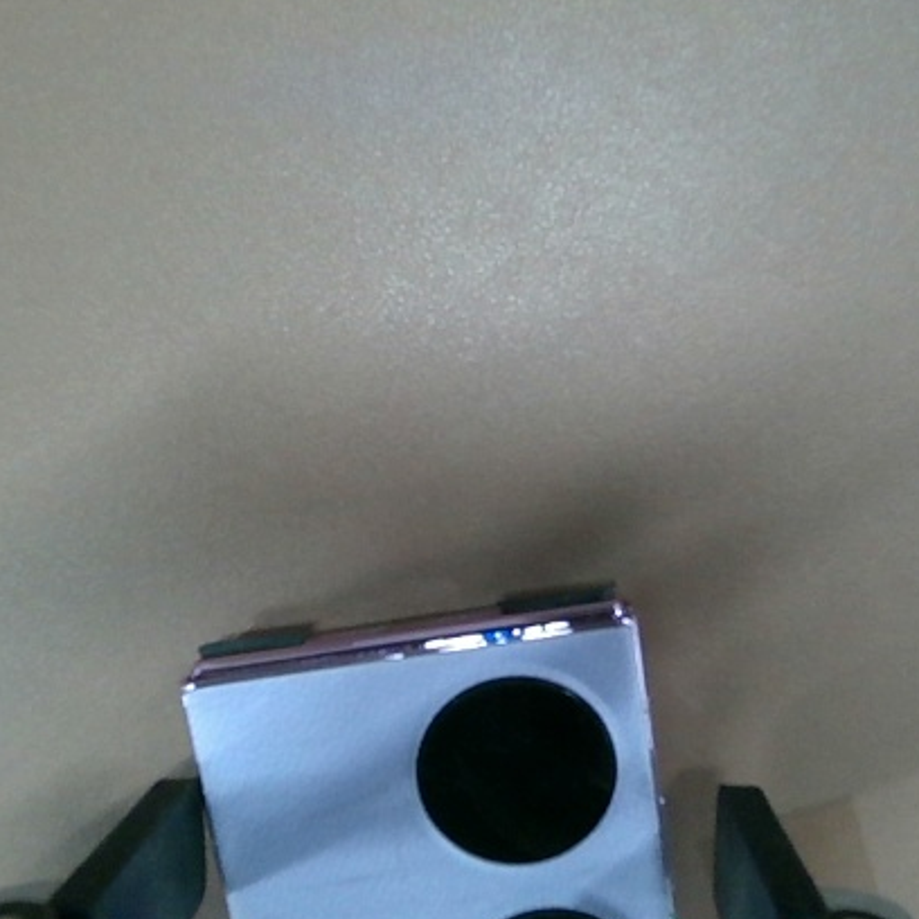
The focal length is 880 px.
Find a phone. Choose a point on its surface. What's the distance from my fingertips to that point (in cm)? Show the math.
Where the fingertips would meet: at (466, 800), depth ≈ 16.4 cm
Phone: at (431, 784), depth ≈ 13.7 cm
Ahead = object depth - fingertip depth = 13.7 - 16.4 = -2.7 cm
Right of the fingertips ≈ -0.4 cm
Down from the fingertips ≈ -1.2 cm
Total distance = √(ahead² + right² + down²) = √((-2.7)² + (-0.4)² + (-1.2)²) = 3.0 cm
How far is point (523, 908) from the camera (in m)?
0.139
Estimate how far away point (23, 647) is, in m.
0.154
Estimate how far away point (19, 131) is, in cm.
14.3
